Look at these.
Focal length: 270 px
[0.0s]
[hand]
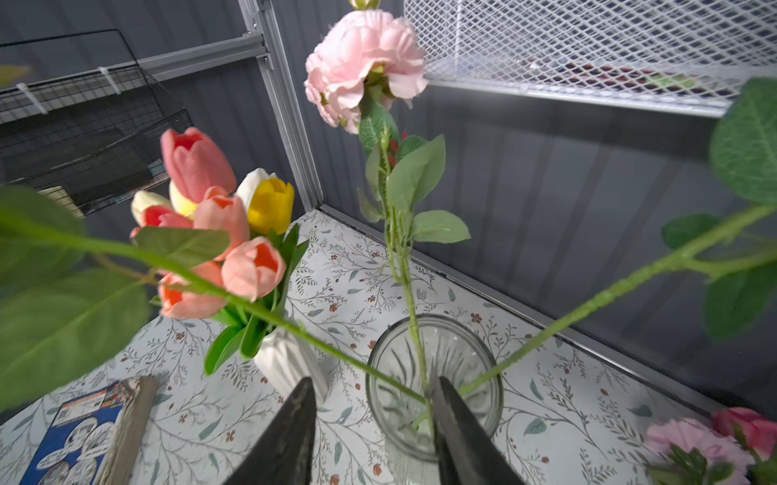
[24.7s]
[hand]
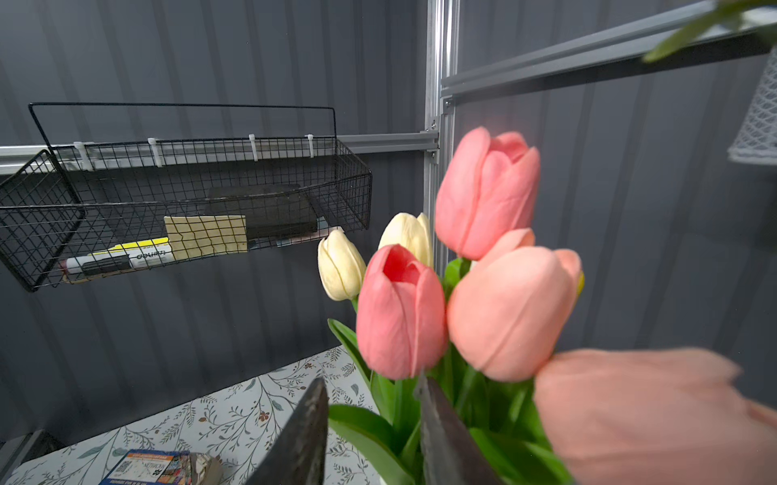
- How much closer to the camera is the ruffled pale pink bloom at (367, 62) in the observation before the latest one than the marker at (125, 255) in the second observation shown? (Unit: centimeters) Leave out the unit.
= 12.2
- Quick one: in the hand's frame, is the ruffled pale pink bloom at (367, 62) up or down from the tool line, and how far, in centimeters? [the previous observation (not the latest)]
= up 10.4
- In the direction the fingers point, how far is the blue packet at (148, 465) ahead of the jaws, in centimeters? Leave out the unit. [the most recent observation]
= 11.5
